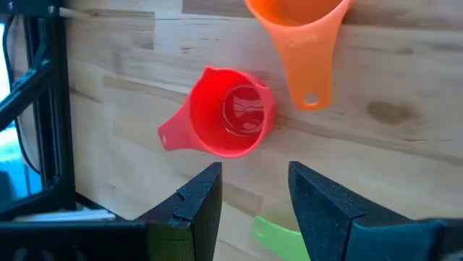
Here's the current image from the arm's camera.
> Assuming the gripper stays put, which way should the orange measuring cup at <300, 32> be moved to align with it? Choose left or right.
(A) right (B) left
B
> Tell me if the red measuring cup at <231, 112> is on the right or left side of the gripper as shown in the photo.
(A) right (B) left
B
> Given the red measuring cup at <231, 112>, is the orange measuring cup at <300, 32> down or up from it in the picture?
(A) up (B) down
A
> To get to the orange measuring cup at <300, 32>, which way along the depth axis does the red measuring cup at <231, 112> move, closer to the camera or farther from it?
(A) closer (B) farther
A
